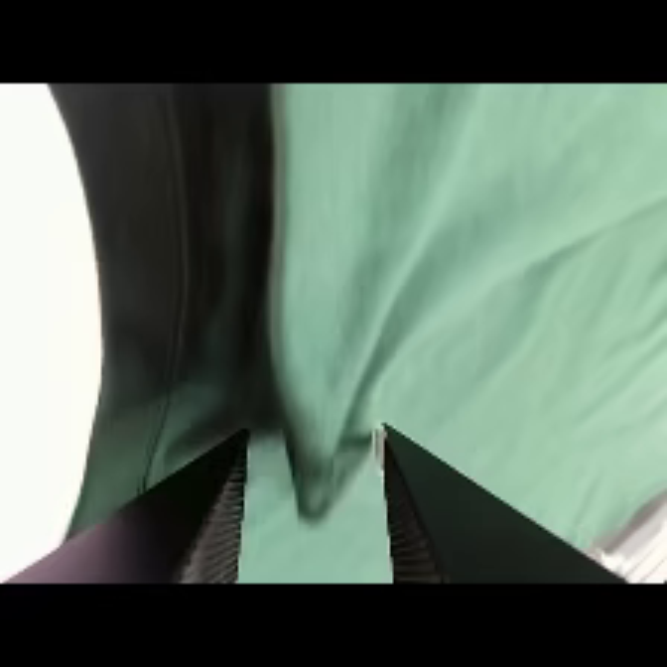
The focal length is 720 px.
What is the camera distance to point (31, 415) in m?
0.157

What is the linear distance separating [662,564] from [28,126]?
69.9cm

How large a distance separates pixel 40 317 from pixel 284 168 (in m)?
0.065

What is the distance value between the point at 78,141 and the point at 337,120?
0.213 feet

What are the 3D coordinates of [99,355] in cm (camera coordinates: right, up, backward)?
(-4.8, -0.3, -16.1)

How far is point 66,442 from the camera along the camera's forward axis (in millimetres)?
167

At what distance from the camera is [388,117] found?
18.3 centimetres

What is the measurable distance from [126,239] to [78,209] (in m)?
0.013

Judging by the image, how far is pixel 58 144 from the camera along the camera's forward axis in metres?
0.133

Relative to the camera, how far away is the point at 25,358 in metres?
0.150

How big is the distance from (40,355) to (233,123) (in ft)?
0.213

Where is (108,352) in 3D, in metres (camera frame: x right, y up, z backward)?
(-0.046, -0.002, -0.162)

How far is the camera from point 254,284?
18.1cm

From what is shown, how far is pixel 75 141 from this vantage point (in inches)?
5.31

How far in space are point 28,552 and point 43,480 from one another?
0.021 metres

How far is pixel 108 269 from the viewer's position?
15.2 cm

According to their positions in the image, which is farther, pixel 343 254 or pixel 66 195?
pixel 343 254

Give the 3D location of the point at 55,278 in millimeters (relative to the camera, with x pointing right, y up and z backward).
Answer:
(-52, 13, -146)

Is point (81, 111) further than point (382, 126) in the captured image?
No

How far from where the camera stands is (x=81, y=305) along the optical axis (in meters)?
0.152
